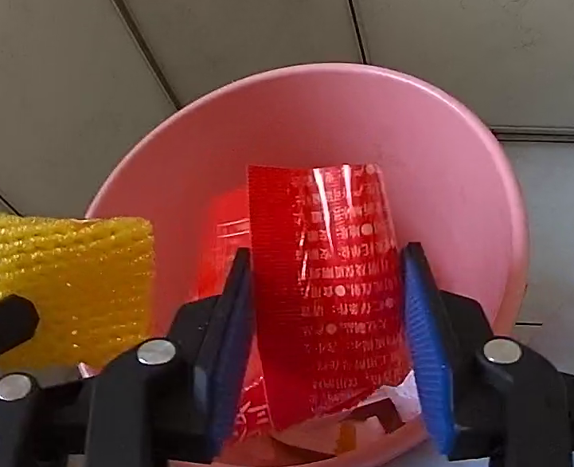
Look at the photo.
Pixel (x=213, y=175) lies at roughly 307 mm from the camera.
Of pixel (x=507, y=414) and pixel (x=438, y=5), the camera is farther from pixel (x=438, y=5).
Straight-line distance, pixel (x=302, y=406) to pixel (x=213, y=175): 206 mm.
Looking at pixel (x=185, y=386) and pixel (x=302, y=406), what sits nearer the lens is pixel (x=185, y=386).
Checking pixel (x=391, y=328) against pixel (x=532, y=76), the one with less depth is pixel (x=391, y=328).
The actual distance between pixel (x=507, y=414) and pixel (x=391, y=328) is close to 55 mm.
The Euclidean distance from pixel (x=532, y=76) to pixel (x=438, y=5) measures 178 mm.
